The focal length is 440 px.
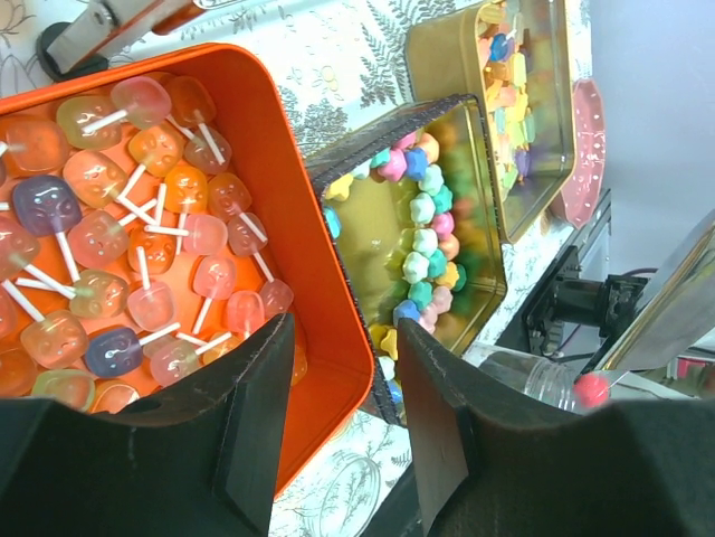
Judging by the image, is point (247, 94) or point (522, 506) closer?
point (522, 506)

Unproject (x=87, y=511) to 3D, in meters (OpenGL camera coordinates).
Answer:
(-0.023, -0.021, -0.039)

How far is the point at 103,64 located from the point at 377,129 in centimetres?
15.5

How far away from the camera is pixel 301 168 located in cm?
18.9

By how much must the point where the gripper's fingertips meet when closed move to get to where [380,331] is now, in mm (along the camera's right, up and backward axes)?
(25, -26, -180)

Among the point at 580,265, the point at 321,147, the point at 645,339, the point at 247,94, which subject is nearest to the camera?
the point at 247,94

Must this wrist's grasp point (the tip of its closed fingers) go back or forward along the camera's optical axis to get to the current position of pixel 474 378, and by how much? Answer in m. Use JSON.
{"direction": "back", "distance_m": 0.059}

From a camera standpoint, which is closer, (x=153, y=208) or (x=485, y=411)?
(x=485, y=411)

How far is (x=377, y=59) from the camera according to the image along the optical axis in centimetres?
30.1

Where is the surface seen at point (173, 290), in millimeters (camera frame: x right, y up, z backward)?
(-84, -8, -210)

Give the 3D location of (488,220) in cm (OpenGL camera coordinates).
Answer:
(11.3, 4.2, -35.4)

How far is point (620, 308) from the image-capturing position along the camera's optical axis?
525 mm

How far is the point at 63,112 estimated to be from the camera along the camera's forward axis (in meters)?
0.168

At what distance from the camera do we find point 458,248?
1.269 feet

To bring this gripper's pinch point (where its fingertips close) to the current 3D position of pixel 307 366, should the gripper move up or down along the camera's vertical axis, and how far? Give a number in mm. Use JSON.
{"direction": "down", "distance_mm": 41}

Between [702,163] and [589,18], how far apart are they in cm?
28.3

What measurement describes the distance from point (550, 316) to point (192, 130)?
1.790ft

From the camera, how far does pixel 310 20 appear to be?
255 mm

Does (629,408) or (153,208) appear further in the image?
(153,208)

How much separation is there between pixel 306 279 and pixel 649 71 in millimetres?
688

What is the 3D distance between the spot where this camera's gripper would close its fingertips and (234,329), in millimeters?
102

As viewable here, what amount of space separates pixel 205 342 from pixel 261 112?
115 millimetres

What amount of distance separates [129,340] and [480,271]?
0.286 meters

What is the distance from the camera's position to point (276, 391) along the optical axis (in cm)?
11.4

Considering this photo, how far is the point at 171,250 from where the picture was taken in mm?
202

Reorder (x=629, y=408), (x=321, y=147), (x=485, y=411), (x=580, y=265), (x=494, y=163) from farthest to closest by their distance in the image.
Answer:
(x=580, y=265) → (x=494, y=163) → (x=321, y=147) → (x=485, y=411) → (x=629, y=408)

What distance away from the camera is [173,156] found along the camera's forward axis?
0.650ft
